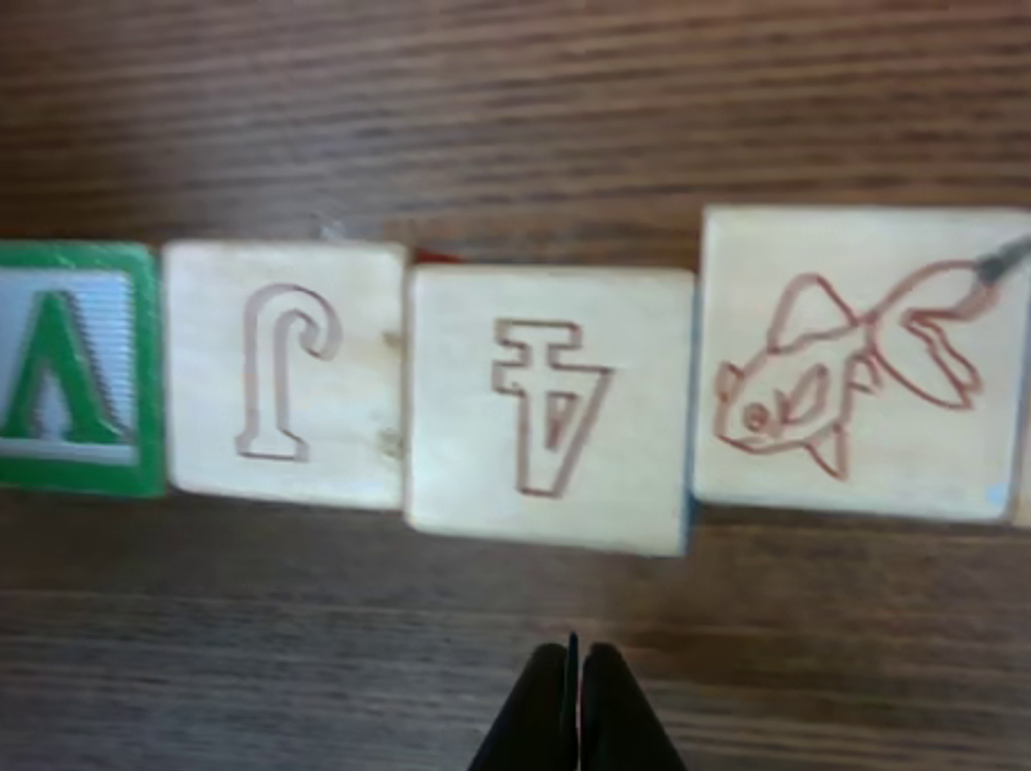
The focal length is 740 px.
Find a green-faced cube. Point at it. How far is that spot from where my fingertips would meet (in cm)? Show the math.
Where the fingertips would meet: at (576, 678), depth ~ 9.5 cm
Green-faced cube: at (55, 314), depth ~ 8.6 cm
Forward = object depth - fingertip depth = 8.6 - 9.5 = -0.9 cm
Right of the fingertips ~ -6.1 cm
Down from the fingertips ~ -4.6 cm
Total distance = sqrt(forward**2 + right**2 + down**2) = sqrt((-0.9)**2 + (-6.1)**2 + (-4.6)**2) = 7.7 cm
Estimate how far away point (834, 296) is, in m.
0.07
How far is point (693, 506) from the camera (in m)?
0.08
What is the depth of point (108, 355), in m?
0.09
